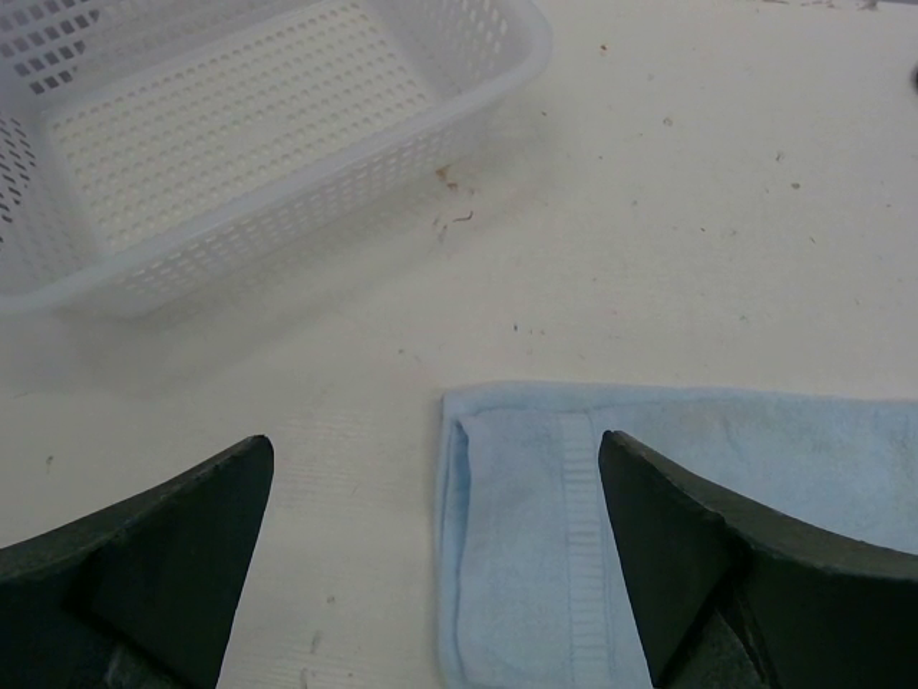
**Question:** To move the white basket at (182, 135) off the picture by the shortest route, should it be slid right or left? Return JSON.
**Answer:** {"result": "left"}

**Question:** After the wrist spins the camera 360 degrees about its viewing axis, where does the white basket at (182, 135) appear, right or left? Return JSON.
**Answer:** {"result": "left"}

